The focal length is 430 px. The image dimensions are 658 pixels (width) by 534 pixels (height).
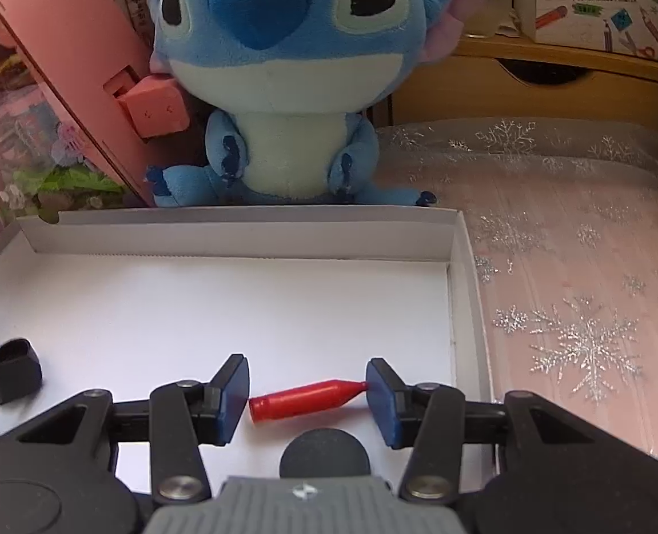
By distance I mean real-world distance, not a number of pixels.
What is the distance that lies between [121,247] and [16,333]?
0.089 meters

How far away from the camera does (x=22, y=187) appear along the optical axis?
253 mm

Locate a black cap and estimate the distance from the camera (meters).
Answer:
(323,453), 0.145 meters

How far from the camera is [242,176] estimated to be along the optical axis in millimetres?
223

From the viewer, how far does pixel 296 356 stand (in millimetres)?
185

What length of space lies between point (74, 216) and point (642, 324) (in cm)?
33.9

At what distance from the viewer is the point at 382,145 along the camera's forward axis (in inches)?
11.15

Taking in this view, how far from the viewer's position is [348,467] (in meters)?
0.140

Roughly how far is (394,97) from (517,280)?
157 mm

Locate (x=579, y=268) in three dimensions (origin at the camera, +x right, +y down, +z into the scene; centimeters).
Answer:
(13.7, 0.1, 20.4)

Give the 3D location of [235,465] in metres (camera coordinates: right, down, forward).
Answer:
(-0.036, 0.077, 0.150)

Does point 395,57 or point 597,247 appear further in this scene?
point 597,247

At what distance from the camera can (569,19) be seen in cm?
22.9

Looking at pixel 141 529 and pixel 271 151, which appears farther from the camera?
pixel 271 151

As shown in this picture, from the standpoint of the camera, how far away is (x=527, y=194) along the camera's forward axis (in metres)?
0.249

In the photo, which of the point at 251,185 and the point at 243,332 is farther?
the point at 251,185

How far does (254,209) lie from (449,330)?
0.375 feet

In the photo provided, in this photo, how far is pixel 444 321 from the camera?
0.618 feet

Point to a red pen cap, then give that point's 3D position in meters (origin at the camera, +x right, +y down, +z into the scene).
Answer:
(300, 400), at (-0.010, 0.051, 0.158)
